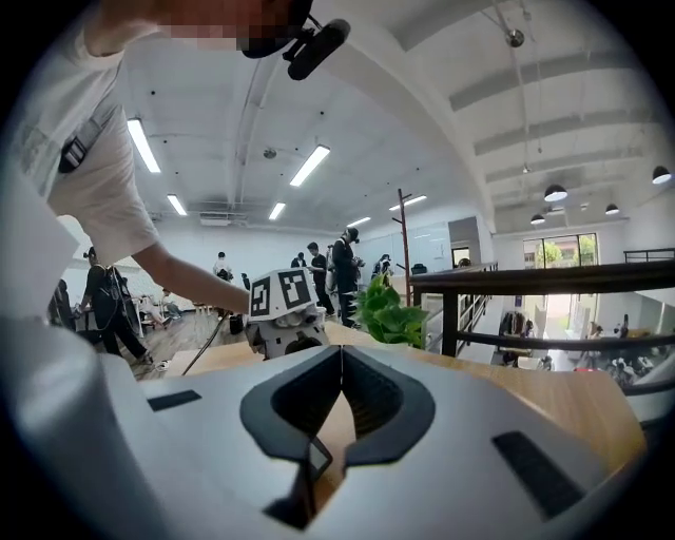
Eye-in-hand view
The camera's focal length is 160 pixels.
### So how far away from us is the surface at (317, 139) in this picture? Measure in feet. Answer in JSON.
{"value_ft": 8.7}

### what depth is the surface at (262, 218) at
Measure in feet. Answer in JSON.
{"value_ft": 17.4}

### How far is the surface at (478, 217) located from the surface at (317, 139)? Measure in feet. Answer in JSON.
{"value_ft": 15.2}

